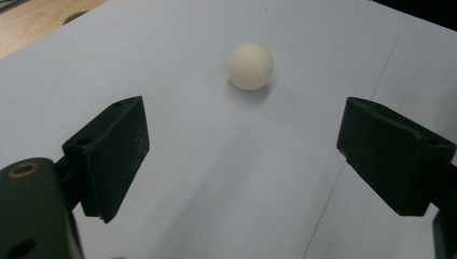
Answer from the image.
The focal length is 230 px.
Input: How wide is the white ball, for grasping purposes (centimeters)? Leave out the unit.
Output: 3.8
Input: What depth does the camera see the white ball at (centimeters)? Leave out the unit.
Output: 18.6
